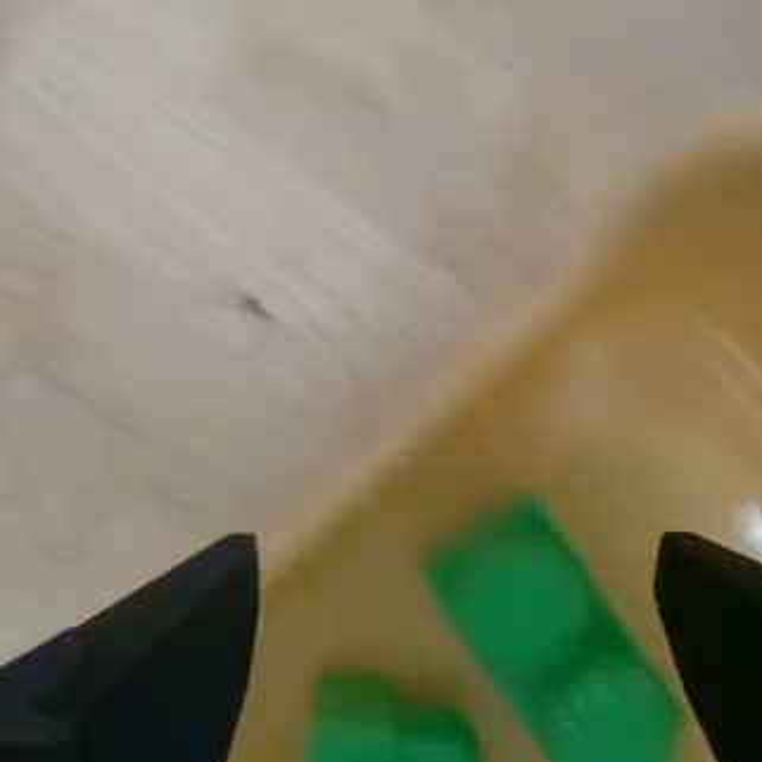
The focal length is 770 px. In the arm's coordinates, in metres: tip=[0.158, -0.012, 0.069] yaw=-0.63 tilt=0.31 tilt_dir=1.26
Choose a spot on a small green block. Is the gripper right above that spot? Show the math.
Small green block: pixel (540, 630)
Going straight down, the gripper lands at: (460, 491)
Error right in the image ≈ 0.016 m
Error up in the image ≈ -0.023 m
Image right, in the arm's axes = (cos(yaw), sin(yaw)) = (cos(-0.63), sin(-0.63)) = (0.808, -0.589)
Image up, in the arm's axes = (-sin(yaw), cos(yaw)) = (0.589, 0.808)
Move = error right × image right + error up × image up = 0.016 × (0.808, -0.589) + (-0.023) × (0.589, 0.808) = (-0.001, -0.028) m
Goal = tip + move = (0.158, -0.012) + (-0.001, -0.028) = (0.157, -0.040) m
Distance to move = √((-0.001)² + (-0.028)²) = 0.028 m
Lined up (within 0.02 m)? 0.028 ≥ 0.02, so no
